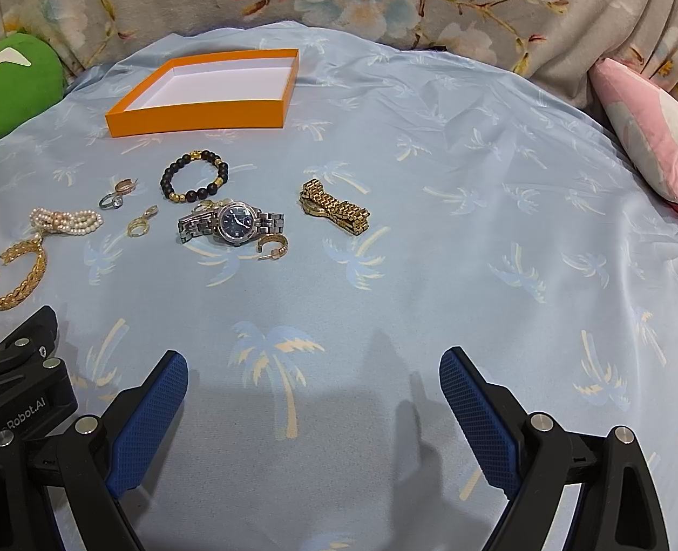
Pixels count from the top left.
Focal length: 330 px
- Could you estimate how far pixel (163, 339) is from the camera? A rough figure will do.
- 14 cm from the camera.
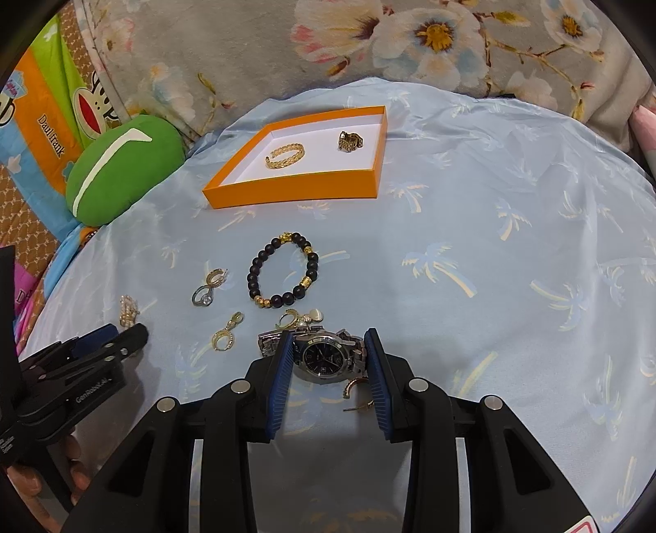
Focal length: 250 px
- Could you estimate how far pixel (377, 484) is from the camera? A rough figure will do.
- 8 cm from the camera.
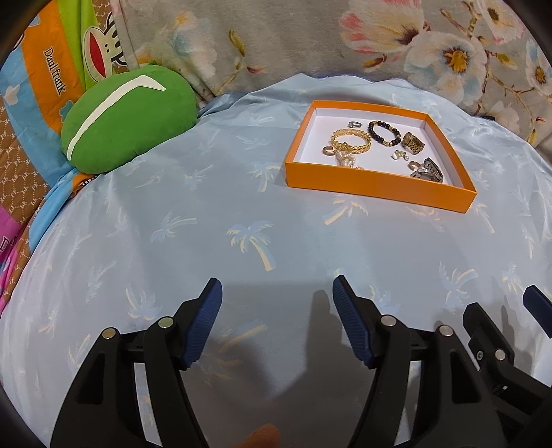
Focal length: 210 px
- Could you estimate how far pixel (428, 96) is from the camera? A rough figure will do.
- 27 cm from the camera.
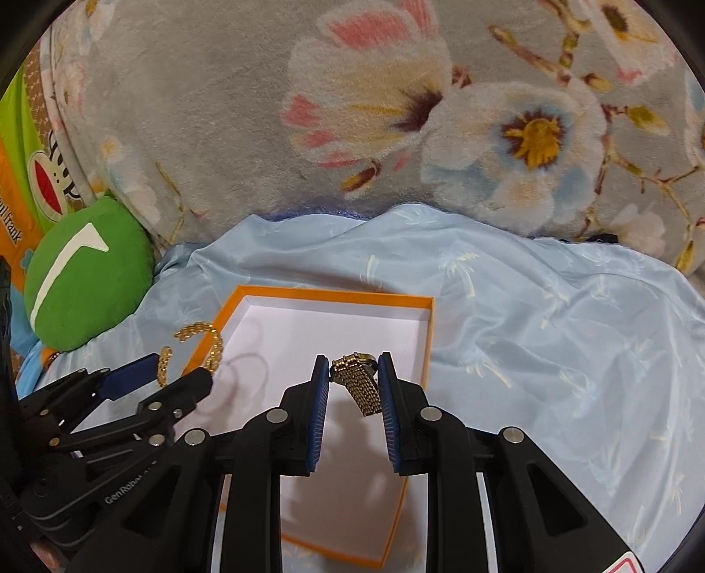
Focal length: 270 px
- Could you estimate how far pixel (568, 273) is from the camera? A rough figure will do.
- 22 cm from the camera.
